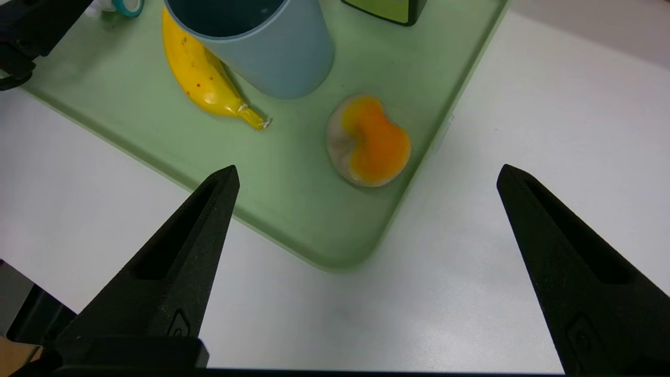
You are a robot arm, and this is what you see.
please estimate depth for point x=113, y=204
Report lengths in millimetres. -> 283 mm
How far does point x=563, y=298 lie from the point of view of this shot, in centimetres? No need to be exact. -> 8 cm
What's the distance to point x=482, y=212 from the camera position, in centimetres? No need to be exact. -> 23 cm
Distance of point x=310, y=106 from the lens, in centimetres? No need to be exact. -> 26 cm
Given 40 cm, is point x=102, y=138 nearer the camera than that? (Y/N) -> Y
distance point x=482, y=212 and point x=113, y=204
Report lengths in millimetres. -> 292 mm
